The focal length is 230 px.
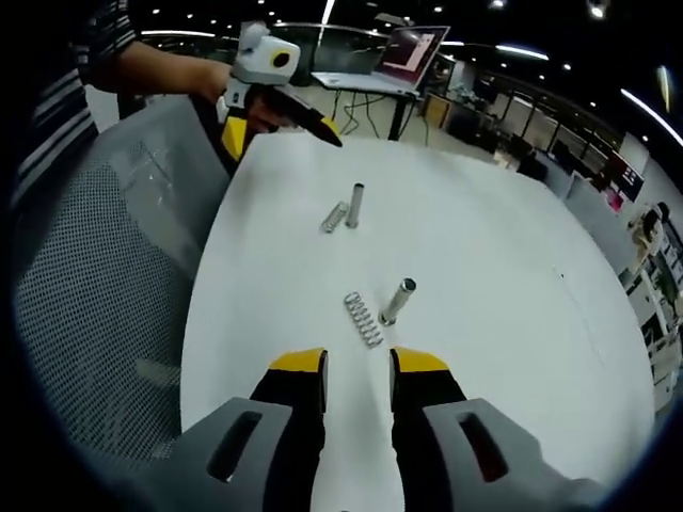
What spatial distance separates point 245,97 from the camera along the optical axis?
0.200m

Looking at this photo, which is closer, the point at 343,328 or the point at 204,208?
the point at 343,328

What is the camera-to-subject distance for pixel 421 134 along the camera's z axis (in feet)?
11.352

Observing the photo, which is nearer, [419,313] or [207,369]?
[207,369]

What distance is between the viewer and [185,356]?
0.455ft

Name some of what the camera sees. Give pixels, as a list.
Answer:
- mesh chair (96,299)

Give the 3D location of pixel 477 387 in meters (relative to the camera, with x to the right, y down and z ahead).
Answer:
(0.120, 0.127, 0.160)

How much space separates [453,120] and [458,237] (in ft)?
16.332

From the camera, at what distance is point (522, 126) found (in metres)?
3.244

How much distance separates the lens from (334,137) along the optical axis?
0.905ft

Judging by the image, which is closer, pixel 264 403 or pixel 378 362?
pixel 264 403

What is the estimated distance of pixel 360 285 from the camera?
0.735 feet

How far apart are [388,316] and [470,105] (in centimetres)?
554.7

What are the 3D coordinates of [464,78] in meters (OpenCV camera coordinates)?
(2.661, -4.043, 3.557)

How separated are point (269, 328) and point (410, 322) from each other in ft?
0.420

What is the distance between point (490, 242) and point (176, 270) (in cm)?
44.1

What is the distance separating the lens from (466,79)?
351.3 centimetres

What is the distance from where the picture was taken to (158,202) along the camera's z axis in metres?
0.184
